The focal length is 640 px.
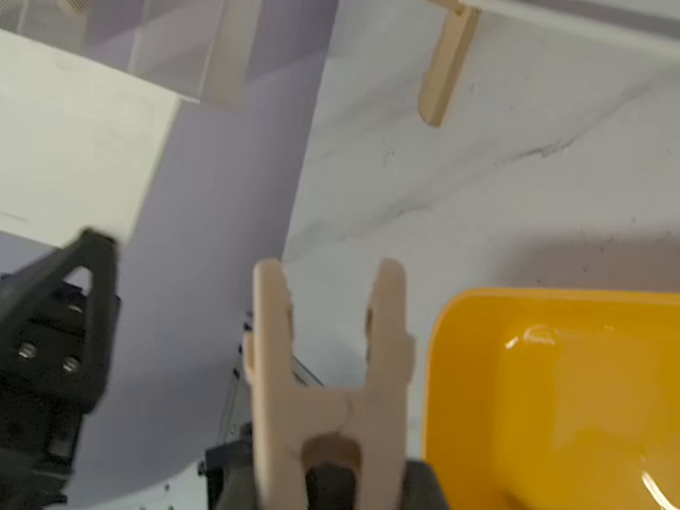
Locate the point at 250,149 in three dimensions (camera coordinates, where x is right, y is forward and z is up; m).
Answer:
(-0.118, 0.821, 0.133)

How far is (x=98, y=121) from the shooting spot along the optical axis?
0.261 m

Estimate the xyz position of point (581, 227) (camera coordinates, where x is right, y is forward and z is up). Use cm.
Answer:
(16.8, 45.0, 2.1)

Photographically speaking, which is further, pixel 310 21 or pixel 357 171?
pixel 310 21

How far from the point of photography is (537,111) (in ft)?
1.605

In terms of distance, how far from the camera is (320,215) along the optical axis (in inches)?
29.61

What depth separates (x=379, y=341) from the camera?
9.7 cm

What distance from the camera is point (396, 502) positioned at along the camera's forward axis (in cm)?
9.0

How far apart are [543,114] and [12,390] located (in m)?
0.392

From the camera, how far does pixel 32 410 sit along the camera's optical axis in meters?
0.315

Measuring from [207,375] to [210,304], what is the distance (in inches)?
3.54

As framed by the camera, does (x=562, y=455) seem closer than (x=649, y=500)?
No

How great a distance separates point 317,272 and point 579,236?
351 millimetres

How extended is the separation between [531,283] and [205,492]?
307 millimetres

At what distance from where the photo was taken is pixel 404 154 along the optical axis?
625 mm

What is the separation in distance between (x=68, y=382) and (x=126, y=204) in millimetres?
90

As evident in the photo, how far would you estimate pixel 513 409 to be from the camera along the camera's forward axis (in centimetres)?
48.6

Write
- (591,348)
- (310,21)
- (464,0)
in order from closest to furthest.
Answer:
(591,348)
(464,0)
(310,21)

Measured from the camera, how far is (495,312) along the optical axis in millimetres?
458

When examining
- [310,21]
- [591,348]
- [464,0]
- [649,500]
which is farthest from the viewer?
[310,21]

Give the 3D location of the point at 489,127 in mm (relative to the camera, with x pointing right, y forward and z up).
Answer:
(127, 532, 104)

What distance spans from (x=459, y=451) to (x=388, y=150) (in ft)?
0.935

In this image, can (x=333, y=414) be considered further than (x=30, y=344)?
No
